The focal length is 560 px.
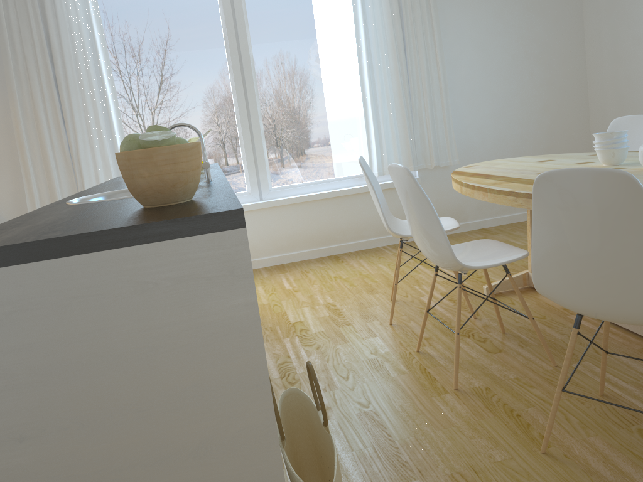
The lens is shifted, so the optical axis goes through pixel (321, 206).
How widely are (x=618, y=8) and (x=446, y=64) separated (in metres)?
1.43

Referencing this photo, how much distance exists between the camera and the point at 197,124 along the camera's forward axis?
447 cm

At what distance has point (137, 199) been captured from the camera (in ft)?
4.41

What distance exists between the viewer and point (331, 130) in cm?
470

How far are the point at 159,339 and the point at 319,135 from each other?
370cm

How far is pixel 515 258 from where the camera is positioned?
86.3 inches

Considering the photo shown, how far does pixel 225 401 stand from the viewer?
3.75 ft

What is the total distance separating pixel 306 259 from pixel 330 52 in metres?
1.74

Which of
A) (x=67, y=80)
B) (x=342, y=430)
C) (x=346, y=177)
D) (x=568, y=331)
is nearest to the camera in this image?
(x=342, y=430)

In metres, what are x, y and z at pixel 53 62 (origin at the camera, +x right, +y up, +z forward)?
(-1.98, 1.06, 4.09)

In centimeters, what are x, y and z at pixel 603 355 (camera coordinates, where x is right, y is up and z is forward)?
(97, -52, 192)

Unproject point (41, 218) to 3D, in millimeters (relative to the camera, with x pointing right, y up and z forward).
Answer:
(-730, -32, 1446)

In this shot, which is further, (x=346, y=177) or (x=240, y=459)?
(x=346, y=177)

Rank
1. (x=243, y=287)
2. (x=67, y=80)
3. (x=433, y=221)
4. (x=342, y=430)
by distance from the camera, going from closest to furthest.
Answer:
(x=243, y=287) < (x=342, y=430) < (x=433, y=221) < (x=67, y=80)

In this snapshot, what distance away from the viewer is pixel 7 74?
4.01 meters

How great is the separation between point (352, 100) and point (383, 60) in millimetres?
423

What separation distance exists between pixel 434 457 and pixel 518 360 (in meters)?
0.77

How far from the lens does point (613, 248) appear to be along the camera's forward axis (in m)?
1.42

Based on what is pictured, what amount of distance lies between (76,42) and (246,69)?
1.26 metres

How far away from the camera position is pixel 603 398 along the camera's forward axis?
6.52 ft

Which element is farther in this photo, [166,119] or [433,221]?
[166,119]

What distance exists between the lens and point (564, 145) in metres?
5.06

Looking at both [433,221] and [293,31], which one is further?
[293,31]
